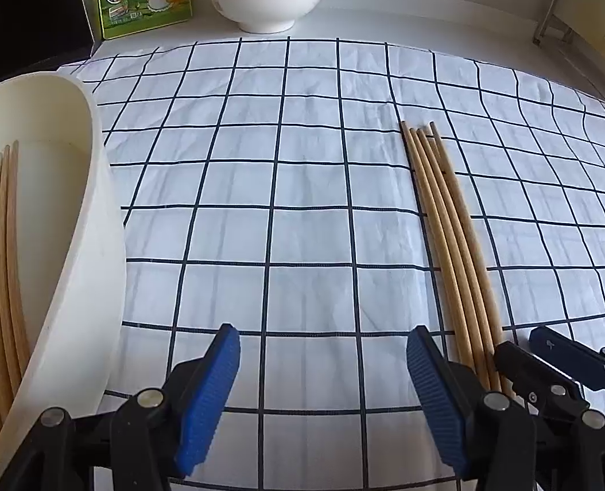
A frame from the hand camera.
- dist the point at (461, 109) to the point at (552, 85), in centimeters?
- 13.8 cm.
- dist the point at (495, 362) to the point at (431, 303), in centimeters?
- 4.8 cm.
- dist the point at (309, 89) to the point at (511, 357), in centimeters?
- 24.8 cm.
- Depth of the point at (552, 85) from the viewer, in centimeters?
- 28.2 cm.
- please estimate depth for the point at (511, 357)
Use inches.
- 5.7 in.
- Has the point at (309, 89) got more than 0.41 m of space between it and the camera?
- No.
